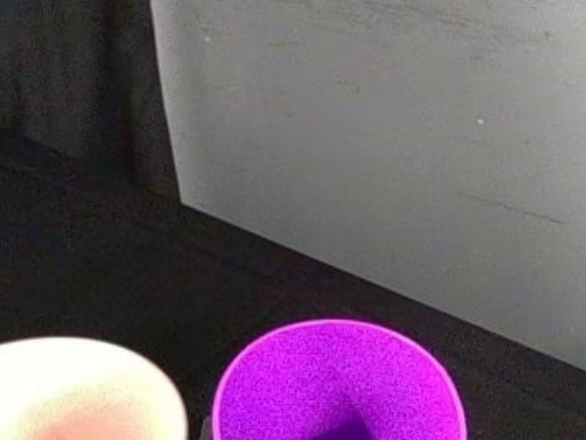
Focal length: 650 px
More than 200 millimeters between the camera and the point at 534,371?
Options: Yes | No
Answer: Yes
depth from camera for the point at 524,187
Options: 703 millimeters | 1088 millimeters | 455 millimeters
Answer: 703 millimeters
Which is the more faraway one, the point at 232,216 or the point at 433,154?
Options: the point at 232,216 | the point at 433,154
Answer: the point at 232,216
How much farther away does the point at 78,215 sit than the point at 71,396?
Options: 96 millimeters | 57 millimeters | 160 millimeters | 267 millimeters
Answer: 267 millimeters
